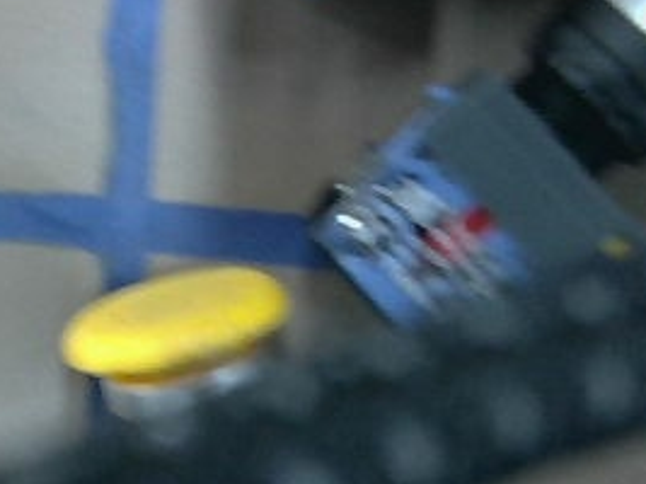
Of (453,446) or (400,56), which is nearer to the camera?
(453,446)

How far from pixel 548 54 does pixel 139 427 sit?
90 millimetres

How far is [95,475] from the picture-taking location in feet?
0.564

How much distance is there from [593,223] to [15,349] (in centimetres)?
10.6

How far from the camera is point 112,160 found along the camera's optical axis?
204 mm

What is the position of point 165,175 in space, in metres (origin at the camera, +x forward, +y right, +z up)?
(0.205, -0.029, 0.012)

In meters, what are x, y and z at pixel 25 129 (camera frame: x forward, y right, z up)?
(0.203, -0.055, 0.021)

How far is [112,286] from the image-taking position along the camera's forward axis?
0.207 m

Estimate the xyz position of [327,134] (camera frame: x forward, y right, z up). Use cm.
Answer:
(20.7, 0.1, 2.0)

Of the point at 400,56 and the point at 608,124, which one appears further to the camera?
the point at 400,56

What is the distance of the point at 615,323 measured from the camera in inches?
7.89

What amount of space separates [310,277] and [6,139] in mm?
62

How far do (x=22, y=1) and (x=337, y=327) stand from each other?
0.083m

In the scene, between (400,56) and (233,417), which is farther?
(400,56)

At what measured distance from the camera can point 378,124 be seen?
0.207 metres

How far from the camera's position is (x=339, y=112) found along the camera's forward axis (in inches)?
8.12

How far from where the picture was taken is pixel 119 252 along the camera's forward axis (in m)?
0.206

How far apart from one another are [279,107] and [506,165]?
0.150ft

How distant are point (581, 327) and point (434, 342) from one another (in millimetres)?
28

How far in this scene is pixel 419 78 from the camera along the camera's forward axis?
0.207 m

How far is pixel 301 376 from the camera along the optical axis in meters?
0.186
